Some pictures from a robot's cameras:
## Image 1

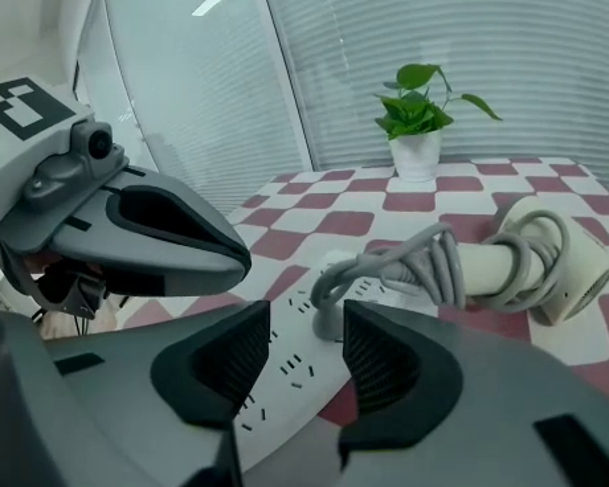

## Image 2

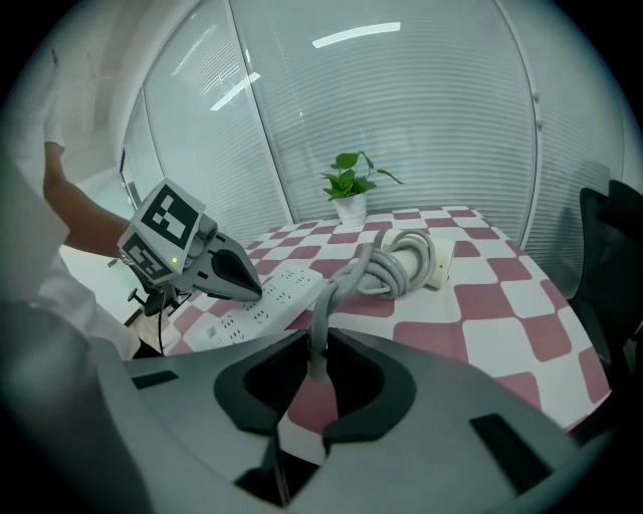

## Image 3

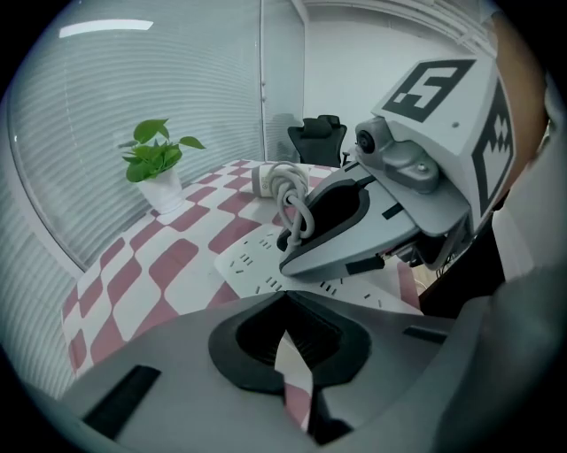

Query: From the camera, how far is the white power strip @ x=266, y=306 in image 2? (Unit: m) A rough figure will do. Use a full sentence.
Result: By my estimate, the white power strip @ x=266, y=306 in image 2 is 0.21 meters from the camera.
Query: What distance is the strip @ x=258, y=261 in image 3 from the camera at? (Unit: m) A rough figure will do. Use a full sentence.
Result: The strip @ x=258, y=261 in image 3 appears at a camera distance of 0.14 meters.
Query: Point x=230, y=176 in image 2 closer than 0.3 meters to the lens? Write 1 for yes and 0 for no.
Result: 0
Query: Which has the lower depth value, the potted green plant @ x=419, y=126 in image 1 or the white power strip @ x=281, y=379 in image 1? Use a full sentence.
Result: Out of the potted green plant @ x=419, y=126 in image 1 and the white power strip @ x=281, y=379 in image 1, closest to the camera is the white power strip.
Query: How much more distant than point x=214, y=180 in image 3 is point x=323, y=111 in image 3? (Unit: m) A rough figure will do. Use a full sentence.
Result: Point x=323, y=111 in image 3 is farther from the camera than point x=214, y=180 in image 3 by 1.02 meters.
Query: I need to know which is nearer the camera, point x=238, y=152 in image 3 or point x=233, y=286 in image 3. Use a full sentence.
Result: Comparing point x=238, y=152 in image 3 with point x=233, y=286 in image 3, the nearer to the camera is point x=233, y=286 in image 3.
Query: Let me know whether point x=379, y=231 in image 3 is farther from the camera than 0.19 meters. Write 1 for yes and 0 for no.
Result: 0
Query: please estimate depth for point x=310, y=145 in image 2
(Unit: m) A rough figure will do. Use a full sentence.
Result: The distance between the lens and point x=310, y=145 in image 2 is 0.51 meters.
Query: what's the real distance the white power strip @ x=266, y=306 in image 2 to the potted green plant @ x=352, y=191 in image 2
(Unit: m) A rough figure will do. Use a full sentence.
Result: Going straight from the white power strip @ x=266, y=306 in image 2 to the potted green plant @ x=352, y=191 in image 2 covers 0.37 meters.
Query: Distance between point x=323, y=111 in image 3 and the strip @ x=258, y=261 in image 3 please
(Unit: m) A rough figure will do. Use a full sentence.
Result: A string stretched from point x=323, y=111 in image 3 to the strip @ x=258, y=261 in image 3 would measure 2.11 meters.
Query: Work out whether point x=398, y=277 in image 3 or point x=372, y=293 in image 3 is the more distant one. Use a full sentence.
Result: Between point x=398, y=277 in image 3 and point x=372, y=293 in image 3, the object deeper in the scene is point x=398, y=277 in image 3.
